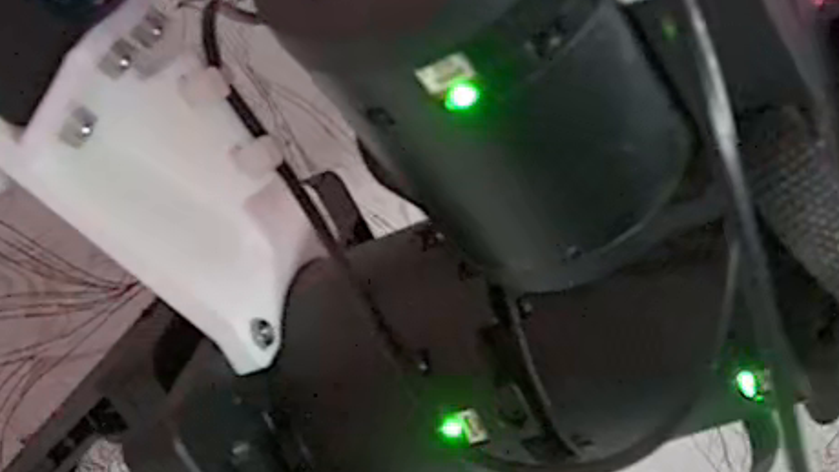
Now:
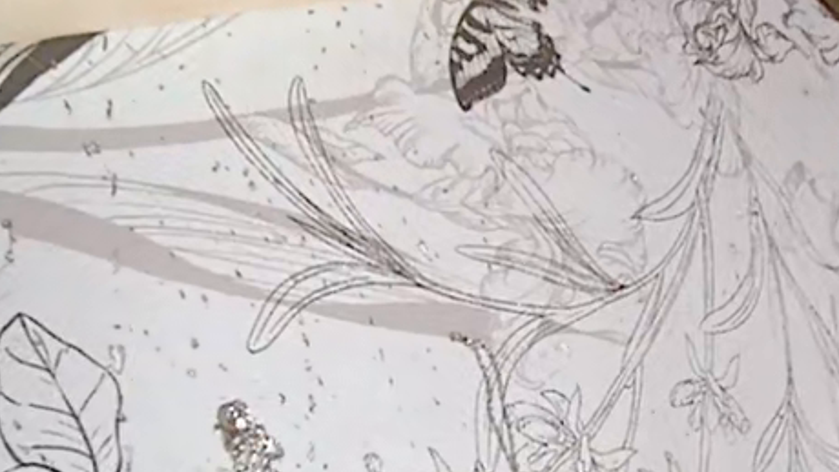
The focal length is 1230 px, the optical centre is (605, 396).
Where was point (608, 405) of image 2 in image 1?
hidden
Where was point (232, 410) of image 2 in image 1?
out of view
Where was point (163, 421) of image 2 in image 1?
out of view
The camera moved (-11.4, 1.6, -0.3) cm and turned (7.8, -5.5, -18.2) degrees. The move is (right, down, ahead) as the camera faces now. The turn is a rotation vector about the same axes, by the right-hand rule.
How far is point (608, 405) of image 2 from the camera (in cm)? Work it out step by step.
In image 1: hidden, so can't triangulate
Depth ~ 39.7 cm
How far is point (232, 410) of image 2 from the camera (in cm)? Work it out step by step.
In image 1: out of view, so can't triangulate
Depth ~ 30.3 cm
